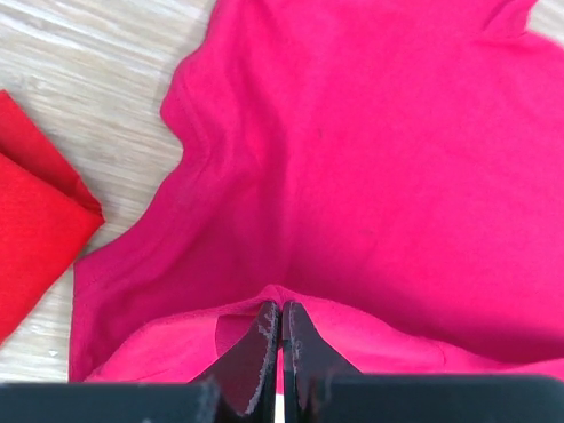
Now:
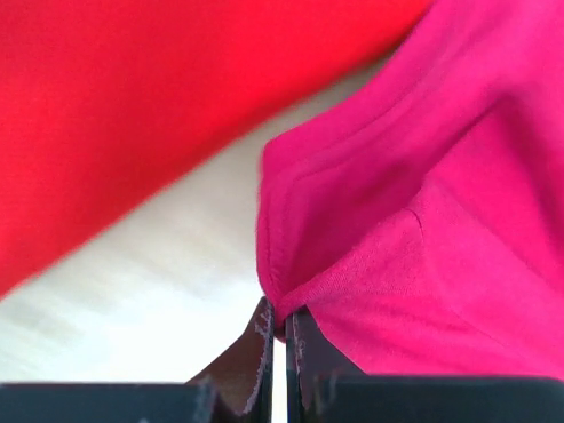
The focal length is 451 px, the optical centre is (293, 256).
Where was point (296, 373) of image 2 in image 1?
on the gripper
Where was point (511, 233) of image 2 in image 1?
hidden
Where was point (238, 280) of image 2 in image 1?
out of view
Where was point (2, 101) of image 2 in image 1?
out of view
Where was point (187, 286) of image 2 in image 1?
out of view
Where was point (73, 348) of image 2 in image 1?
out of view
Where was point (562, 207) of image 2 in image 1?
hidden
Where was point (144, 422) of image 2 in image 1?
on the gripper
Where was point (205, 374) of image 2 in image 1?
on the gripper
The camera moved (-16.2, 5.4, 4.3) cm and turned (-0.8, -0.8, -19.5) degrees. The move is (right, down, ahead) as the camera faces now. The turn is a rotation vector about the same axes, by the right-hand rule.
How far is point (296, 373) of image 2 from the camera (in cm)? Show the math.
Same point in image 1: it moves with the camera, so can't triangulate
Estimated depth: about 8.7 cm
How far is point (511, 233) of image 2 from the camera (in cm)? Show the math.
Same point in image 1: hidden, so can't triangulate
Estimated depth: about 21.8 cm
